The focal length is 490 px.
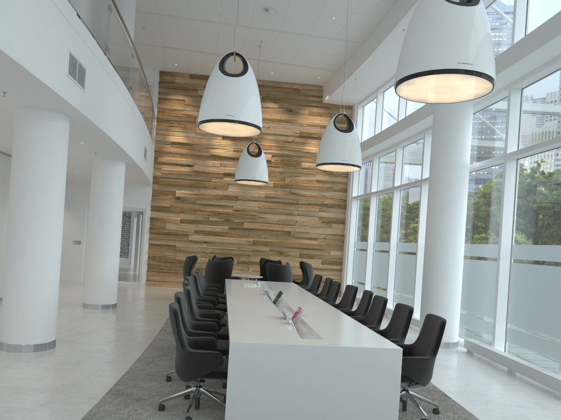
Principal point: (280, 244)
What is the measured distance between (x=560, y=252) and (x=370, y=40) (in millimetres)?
7342

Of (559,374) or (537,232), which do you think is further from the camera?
(537,232)

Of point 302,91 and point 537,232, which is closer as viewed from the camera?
point 537,232

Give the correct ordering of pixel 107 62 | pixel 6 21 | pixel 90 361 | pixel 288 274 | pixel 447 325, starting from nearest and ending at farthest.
pixel 6 21, pixel 90 361, pixel 107 62, pixel 447 325, pixel 288 274

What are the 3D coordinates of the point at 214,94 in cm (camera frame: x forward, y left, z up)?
(626, 85, 193)

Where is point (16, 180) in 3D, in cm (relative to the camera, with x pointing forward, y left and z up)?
(614, 334, 80)

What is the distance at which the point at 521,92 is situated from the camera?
7511mm

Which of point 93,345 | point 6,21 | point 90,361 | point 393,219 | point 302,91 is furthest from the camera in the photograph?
point 302,91

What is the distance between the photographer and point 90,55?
21.1 feet

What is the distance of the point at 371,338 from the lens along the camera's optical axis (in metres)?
4.60

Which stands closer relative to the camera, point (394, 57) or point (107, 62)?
point (107, 62)

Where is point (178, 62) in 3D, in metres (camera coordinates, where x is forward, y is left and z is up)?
(14.21, 2.99, 5.32)

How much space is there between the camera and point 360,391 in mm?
4183

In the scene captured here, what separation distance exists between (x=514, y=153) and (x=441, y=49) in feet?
12.8

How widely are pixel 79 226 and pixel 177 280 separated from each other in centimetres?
341

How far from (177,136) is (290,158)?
3.59 m

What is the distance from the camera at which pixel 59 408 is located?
4306mm

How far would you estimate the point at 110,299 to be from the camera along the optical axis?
1005 centimetres

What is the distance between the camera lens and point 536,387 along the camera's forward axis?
605cm

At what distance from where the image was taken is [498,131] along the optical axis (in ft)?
26.5

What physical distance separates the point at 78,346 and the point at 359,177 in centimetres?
1070

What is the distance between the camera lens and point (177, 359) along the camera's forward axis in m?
4.27

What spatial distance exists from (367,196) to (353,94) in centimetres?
309
